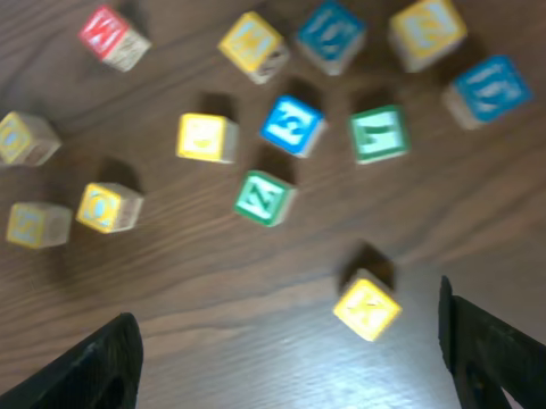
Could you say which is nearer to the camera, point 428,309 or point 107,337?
point 107,337

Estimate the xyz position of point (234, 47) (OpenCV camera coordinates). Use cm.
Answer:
(-2.5, -10.6, 24.7)

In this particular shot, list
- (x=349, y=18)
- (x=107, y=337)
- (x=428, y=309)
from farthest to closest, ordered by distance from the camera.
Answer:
(x=428, y=309) > (x=349, y=18) > (x=107, y=337)

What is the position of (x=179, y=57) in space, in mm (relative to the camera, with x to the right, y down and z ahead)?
(-73, -115, 289)

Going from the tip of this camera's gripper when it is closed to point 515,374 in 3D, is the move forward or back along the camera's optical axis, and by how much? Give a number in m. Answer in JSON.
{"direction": "back", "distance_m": 0.026}

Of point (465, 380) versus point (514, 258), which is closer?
point (465, 380)

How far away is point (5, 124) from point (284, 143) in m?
0.224

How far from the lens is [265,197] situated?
0.245 m

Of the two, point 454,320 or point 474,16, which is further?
point 474,16

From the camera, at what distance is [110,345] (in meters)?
0.085

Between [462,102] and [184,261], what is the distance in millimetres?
227

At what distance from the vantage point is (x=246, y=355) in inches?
11.21

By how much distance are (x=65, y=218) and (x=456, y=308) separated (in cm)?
31.0

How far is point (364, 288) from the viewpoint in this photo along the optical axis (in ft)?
0.764

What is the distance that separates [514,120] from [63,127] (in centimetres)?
34.6

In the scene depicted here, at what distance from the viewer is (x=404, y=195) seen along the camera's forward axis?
255mm

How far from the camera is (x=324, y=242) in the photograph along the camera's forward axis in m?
0.268

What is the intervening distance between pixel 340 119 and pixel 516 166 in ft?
0.396

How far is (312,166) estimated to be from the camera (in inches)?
10.58

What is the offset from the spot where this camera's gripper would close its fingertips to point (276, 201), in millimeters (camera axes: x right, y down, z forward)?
(1, -36, 150)

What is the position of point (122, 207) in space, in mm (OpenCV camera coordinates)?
(-111, 2, 275)

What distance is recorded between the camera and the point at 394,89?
25.4 centimetres

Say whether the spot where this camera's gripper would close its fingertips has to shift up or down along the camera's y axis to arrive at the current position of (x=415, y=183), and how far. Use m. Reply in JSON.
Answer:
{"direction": "up", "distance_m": 0.049}

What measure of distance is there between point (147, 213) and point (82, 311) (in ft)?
0.346

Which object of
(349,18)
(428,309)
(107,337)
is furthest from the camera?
(428,309)

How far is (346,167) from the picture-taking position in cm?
26.3

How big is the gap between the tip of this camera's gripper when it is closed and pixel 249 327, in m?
0.199
